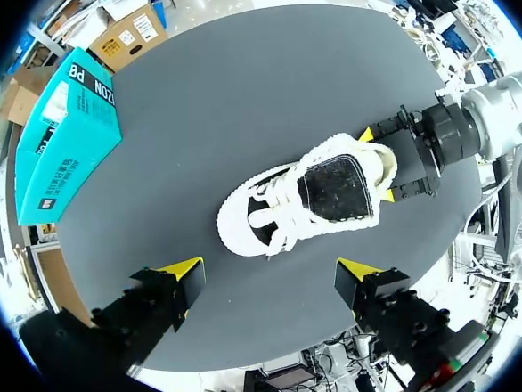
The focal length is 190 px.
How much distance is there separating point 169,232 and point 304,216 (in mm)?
209

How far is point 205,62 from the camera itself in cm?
27.4

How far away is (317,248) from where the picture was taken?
0.260m

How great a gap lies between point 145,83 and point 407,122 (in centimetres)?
46.1

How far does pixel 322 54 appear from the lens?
0.271 m

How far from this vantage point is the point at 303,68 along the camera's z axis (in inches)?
10.64

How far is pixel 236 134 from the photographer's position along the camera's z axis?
0.878 feet

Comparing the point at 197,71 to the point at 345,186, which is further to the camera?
the point at 197,71

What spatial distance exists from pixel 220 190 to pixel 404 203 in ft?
1.018

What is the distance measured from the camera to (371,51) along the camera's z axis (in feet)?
0.892

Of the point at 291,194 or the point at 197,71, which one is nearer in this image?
the point at 291,194

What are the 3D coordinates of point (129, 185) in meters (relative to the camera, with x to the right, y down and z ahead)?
(-0.230, -0.018, 0.268)

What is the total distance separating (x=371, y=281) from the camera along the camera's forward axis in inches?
2.45

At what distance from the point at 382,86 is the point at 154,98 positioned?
43.5cm

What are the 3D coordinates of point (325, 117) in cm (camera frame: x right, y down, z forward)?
(10.1, -12.5, 26.6)

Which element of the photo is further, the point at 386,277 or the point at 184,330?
the point at 184,330

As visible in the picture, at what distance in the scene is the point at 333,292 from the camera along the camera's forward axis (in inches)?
10.14

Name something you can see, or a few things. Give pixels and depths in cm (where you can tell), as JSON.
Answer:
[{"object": "shoe", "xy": [305, 201], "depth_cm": 18.0}, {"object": "shoebox", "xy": [68, 137]}]
